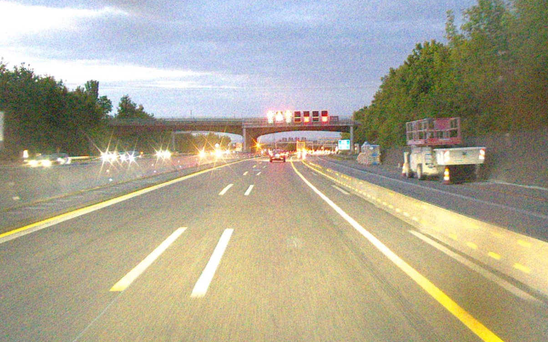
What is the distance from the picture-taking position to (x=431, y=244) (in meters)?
11.9

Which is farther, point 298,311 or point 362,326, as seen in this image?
point 298,311

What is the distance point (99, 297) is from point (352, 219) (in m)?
9.10

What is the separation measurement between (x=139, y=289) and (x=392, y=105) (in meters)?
68.5

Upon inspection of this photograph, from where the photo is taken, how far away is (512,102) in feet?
104

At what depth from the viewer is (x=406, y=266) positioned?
968 cm

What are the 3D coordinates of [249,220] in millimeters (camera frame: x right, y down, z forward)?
(-536, 1021, 15828)

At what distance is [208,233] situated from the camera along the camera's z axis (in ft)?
43.7

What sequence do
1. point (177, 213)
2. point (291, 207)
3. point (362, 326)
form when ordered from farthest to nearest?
1. point (291, 207)
2. point (177, 213)
3. point (362, 326)

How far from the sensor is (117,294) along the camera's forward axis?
25.6 feet

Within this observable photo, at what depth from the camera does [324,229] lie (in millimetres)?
14240

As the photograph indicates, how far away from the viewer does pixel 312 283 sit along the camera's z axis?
336 inches

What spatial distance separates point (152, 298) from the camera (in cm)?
764

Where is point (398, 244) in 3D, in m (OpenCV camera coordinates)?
(2.01, 1.13, 11.89)

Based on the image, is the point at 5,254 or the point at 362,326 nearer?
the point at 362,326

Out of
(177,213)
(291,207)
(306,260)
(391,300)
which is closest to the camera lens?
(391,300)

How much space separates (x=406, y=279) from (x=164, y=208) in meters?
11.3

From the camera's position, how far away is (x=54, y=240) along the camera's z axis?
1220 cm

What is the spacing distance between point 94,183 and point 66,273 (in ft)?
55.4

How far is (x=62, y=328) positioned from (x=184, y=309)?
1.26 m

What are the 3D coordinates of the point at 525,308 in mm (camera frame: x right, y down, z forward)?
(2462, 1286, 7213)

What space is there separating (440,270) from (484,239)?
1.13m
